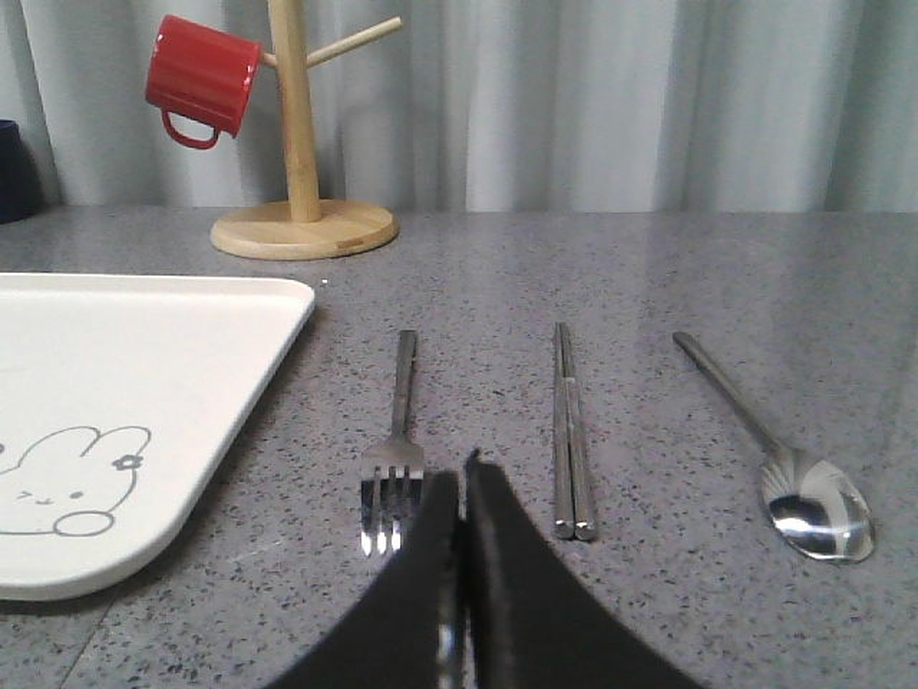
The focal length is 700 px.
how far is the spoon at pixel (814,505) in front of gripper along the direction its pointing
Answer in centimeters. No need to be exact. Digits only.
12
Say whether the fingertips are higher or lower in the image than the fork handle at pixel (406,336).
lower
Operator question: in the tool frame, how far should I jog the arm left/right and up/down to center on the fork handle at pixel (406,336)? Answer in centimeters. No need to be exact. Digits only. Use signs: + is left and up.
(3, -7)
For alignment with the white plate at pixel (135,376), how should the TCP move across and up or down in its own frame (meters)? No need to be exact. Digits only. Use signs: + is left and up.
(0.16, -0.08)
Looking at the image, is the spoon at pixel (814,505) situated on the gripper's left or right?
right
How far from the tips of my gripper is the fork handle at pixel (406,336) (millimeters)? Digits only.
285
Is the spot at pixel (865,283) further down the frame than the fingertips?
no
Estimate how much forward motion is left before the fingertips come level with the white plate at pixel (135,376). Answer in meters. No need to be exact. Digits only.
0.22
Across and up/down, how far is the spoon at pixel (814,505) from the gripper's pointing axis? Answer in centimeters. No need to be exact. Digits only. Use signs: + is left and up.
(-12, -8)
